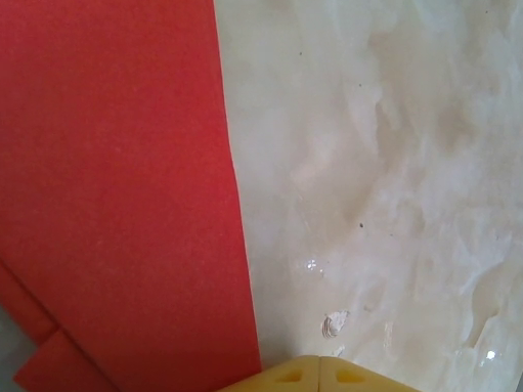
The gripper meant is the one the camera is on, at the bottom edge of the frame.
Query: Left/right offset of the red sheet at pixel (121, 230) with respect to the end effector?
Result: left by 31 mm
